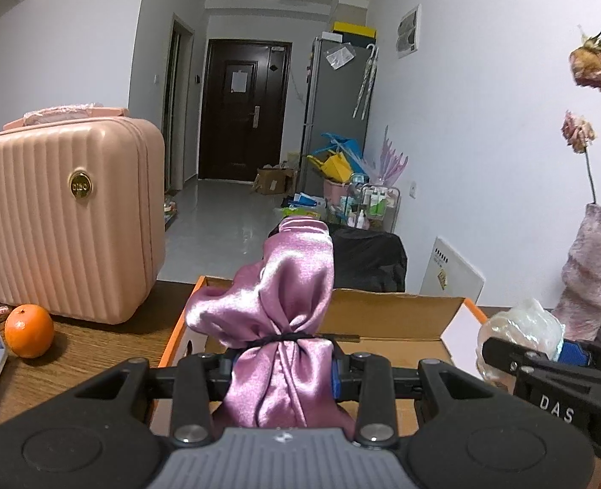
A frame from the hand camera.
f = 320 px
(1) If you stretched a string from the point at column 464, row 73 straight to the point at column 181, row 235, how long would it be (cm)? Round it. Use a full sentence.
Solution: Taking depth into account, the point at column 464, row 73 and the point at column 181, row 235 are 235 cm apart.
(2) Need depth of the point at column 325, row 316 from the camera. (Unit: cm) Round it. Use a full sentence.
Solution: From the lens, the point at column 325, row 316 is about 37 cm away.
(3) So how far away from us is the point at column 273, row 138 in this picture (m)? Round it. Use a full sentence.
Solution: The camera is separated from the point at column 273, row 138 by 4.43 m.
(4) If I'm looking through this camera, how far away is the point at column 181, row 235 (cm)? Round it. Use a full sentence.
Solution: Relative to the camera, the point at column 181, row 235 sits at a depth of 256 cm.
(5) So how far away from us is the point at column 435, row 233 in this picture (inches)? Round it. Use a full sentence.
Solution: The distance from the camera to the point at column 435, row 233 is 56 in.
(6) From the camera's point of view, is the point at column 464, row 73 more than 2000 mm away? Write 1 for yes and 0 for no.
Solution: 0
